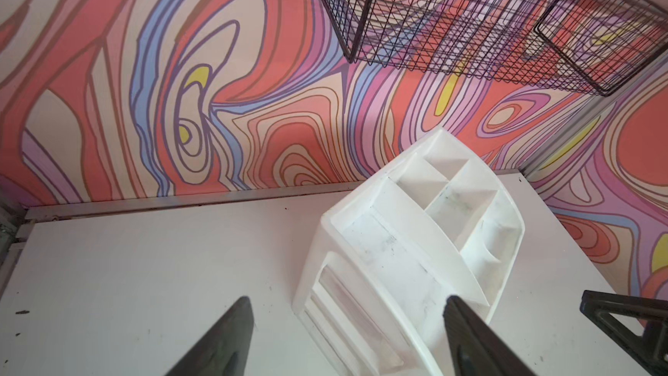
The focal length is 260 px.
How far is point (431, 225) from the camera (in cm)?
27.8
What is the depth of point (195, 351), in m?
0.07
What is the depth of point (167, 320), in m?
0.36
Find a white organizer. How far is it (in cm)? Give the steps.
Pixel: (420, 239)
Opposite edges: (317, 228), (495, 306)
Span in the image = sqrt((495 - 317)^2 + (306 - 228)^2) = 194 px
Actual span: about 19.8 cm
Depth = focal length * actual span / span in the image = 260 * 19.8 / 194 = 26.5 cm
